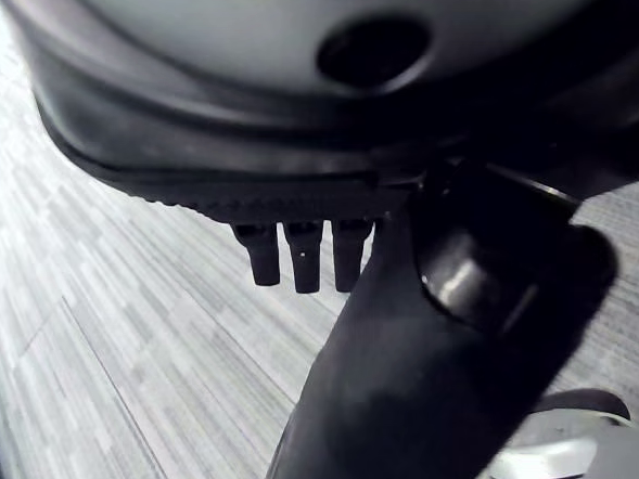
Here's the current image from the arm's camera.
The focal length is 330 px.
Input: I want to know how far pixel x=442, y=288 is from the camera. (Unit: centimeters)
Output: Pixel x=442, y=288 sits about 6.1 centimeters away.
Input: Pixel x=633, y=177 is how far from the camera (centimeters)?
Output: The depth is 5.9 centimeters.
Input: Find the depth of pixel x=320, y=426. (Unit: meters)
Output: Looks like 0.111 meters.
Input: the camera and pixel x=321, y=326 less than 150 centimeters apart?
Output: yes
